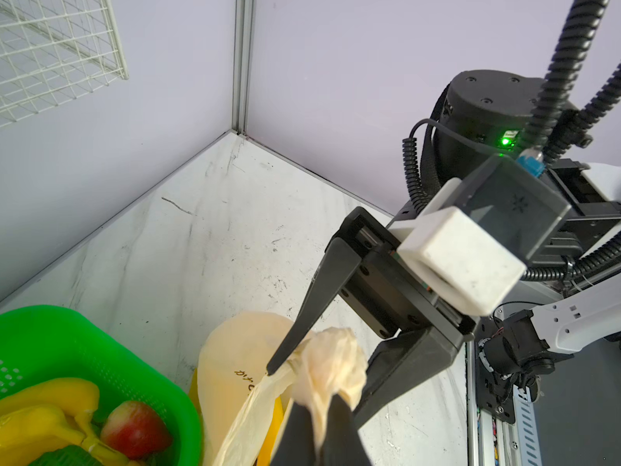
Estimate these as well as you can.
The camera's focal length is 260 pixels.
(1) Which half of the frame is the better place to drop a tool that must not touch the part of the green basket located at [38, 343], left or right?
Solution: right
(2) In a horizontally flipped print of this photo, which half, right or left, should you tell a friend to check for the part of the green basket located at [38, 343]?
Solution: right
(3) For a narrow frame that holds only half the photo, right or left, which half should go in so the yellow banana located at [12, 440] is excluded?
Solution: right
